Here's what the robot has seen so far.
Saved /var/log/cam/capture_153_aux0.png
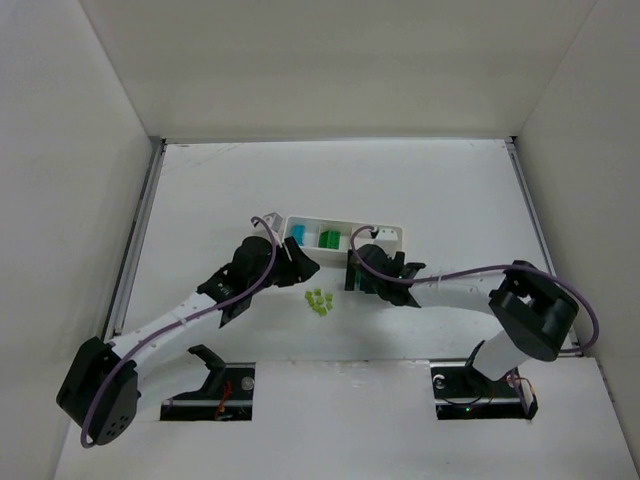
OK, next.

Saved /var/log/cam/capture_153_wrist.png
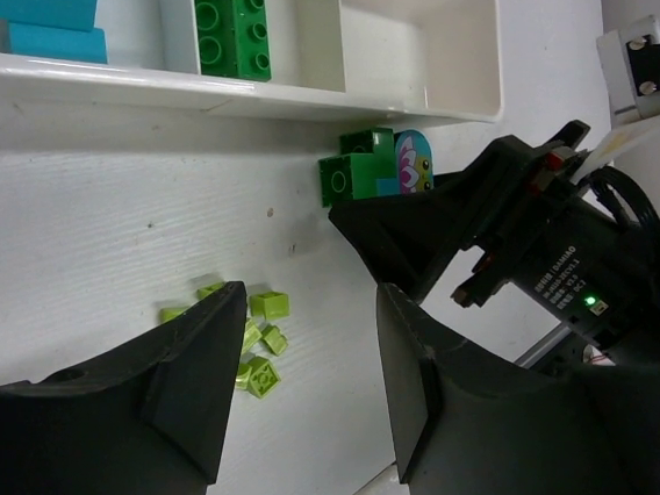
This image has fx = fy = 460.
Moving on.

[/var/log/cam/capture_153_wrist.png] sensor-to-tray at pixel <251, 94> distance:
0.188 m
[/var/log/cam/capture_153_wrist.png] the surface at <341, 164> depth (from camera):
0.275 m
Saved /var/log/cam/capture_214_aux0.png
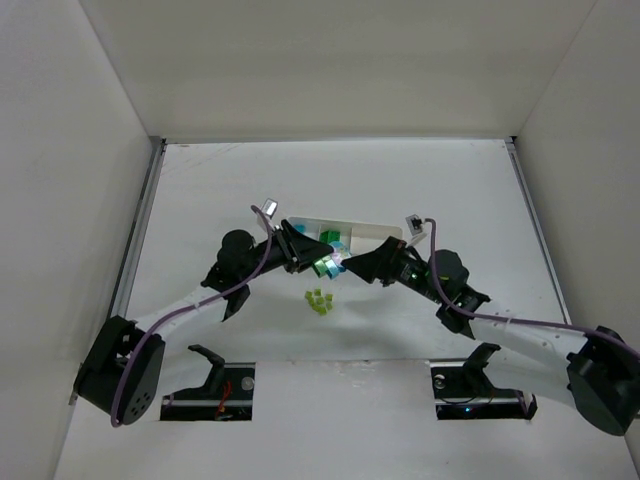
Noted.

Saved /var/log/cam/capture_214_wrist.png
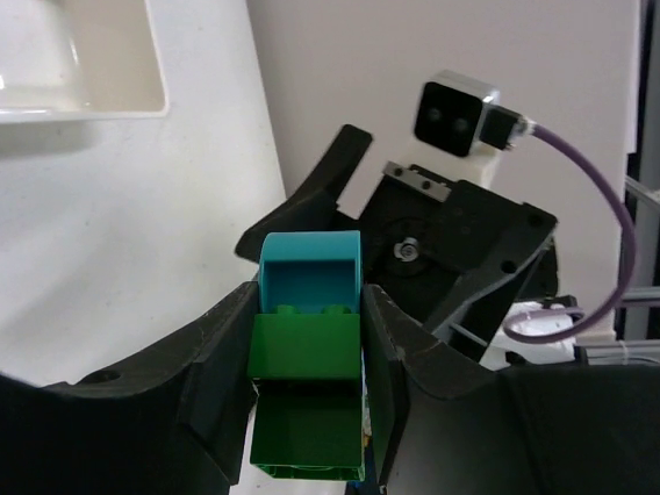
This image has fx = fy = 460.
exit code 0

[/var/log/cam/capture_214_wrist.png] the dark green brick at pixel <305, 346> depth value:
0.130 m
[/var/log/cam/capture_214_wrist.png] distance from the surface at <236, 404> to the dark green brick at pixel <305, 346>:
0.028 m
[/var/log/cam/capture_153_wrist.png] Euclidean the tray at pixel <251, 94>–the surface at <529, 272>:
0.156 m
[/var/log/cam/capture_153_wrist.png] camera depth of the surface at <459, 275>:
0.389 m
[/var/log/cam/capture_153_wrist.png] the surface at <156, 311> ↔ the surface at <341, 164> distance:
0.134 m
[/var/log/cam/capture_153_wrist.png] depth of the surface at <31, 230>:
0.193 m
